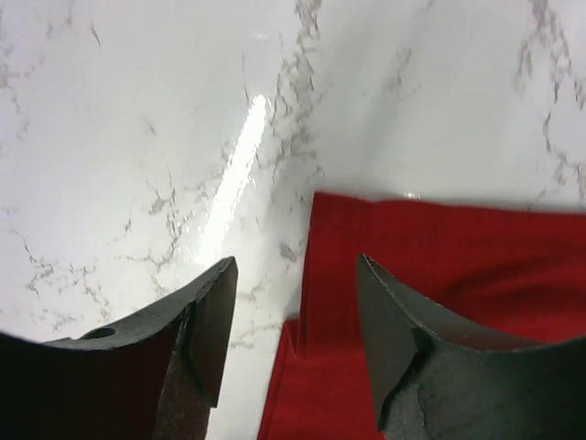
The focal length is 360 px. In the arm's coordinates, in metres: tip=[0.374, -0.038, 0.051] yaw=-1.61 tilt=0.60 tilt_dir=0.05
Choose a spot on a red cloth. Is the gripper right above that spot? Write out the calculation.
Red cloth: pixel (507, 269)
Spot straight below the gripper: (299, 236)
Gap right in the picture ≈ 0.107 m
Gap up in the picture ≈ -0.016 m
Picture right, in the arm's axes = (cos(yaw), sin(yaw)) = (cos(-1.61), sin(-1.61)) = (-0.039, -0.999)
Picture up, in the arm's axes = (-sin(yaw), cos(yaw)) = (0.999, -0.039)
Move = gap right × picture right + gap up × picture up = 0.107 × (-0.039, -0.999) + (-0.016) × (0.999, -0.039) = (-0.020, -0.106) m
Target = tip + move = (0.374, -0.038) + (-0.020, -0.106) = (0.354, -0.144) m
Distance to move = √((-0.020)² + (-0.106)²) = 0.108 m
Lined up (within 0.02 m)? 0.108 ≥ 0.02, so no
